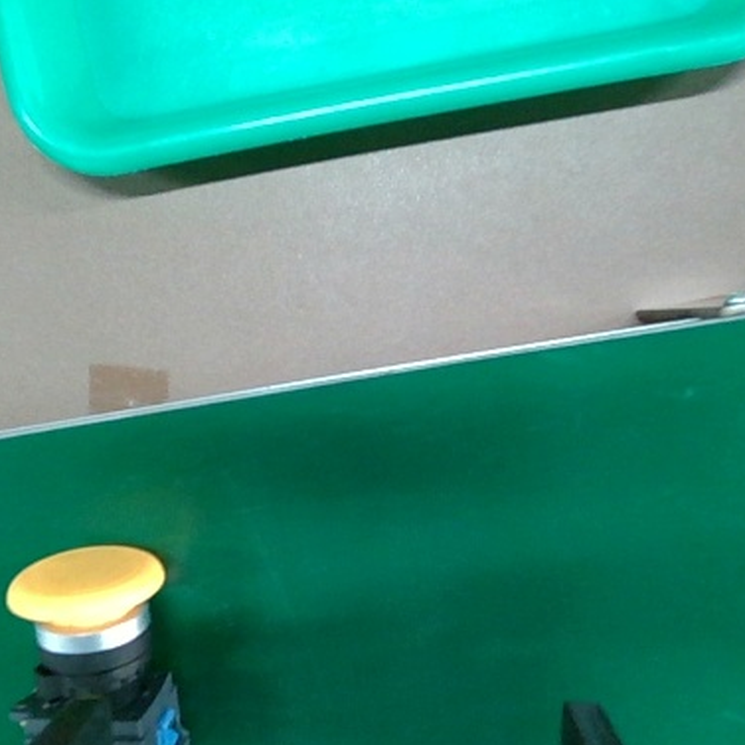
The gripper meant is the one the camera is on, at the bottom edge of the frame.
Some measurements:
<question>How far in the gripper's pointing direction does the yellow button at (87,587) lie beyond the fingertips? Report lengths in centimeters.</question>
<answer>3.8 centimeters</answer>
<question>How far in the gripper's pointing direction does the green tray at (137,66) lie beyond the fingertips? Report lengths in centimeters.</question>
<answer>11.6 centimeters</answer>
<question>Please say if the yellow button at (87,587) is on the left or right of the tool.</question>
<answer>left</answer>
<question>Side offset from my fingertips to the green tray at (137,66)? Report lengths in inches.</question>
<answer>left: 3.0 inches</answer>
